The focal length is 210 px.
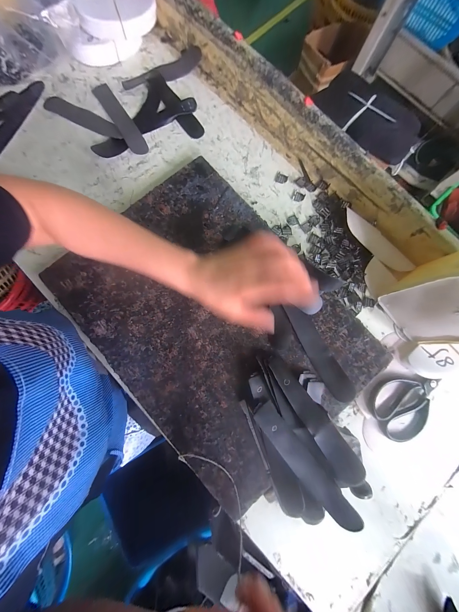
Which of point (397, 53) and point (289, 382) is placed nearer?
point (289, 382)

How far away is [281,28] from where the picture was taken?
1532 mm

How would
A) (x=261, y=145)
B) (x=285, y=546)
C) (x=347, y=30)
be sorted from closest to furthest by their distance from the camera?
(x=285, y=546) → (x=261, y=145) → (x=347, y=30)

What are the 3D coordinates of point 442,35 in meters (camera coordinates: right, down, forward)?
(1.052, -1.331, 1.025)

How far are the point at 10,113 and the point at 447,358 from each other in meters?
0.948

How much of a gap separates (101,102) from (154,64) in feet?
0.480

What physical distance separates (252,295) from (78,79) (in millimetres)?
621

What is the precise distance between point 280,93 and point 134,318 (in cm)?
46.8

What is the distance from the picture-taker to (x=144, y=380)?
1.093ft

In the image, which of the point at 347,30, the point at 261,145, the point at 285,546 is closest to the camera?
the point at 285,546

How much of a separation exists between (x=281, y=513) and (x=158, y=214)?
0.551 meters

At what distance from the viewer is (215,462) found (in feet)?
1.034

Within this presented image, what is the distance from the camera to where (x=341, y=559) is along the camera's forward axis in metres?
0.322

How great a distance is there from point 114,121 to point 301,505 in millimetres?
745

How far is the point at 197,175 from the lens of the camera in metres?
0.387

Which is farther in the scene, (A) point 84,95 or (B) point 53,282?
(A) point 84,95

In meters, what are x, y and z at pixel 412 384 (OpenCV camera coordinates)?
(0.315, 0.135, 0.358)

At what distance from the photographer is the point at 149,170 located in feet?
1.355

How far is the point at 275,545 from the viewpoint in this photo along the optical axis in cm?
32.2

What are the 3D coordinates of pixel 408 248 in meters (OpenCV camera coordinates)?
(0.325, -0.104, 0.378)

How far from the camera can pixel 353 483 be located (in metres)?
0.278

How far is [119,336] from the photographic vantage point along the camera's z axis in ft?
1.124
